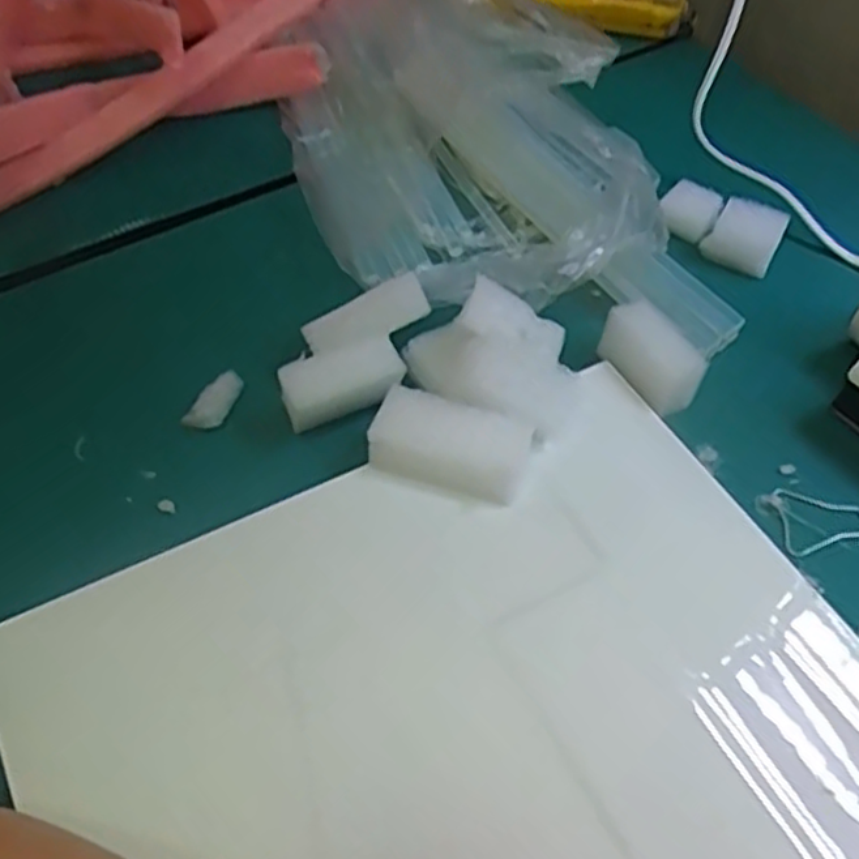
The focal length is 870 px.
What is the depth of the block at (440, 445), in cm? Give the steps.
Edge pixels: (370, 424), (527, 469)
True span ≈ 7.0 cm
Apparent span = sqrt((527 - 370)^2 + (469 - 424)^2) = 163 px
Distance from the camera = focal length * true span / apparent span = 870 * 7.0 / 163 = 37.4 cm
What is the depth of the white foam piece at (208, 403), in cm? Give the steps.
Edge pixels: (236, 372), (195, 429)
True span ≈ 3.3 cm
Apparent span = sqrt((236 - 195)^2 + (429 - 372)^2) = 70 px
Distance from the camera = focal length * true span / apparent span = 870 * 3.3 / 70 = 41.0 cm
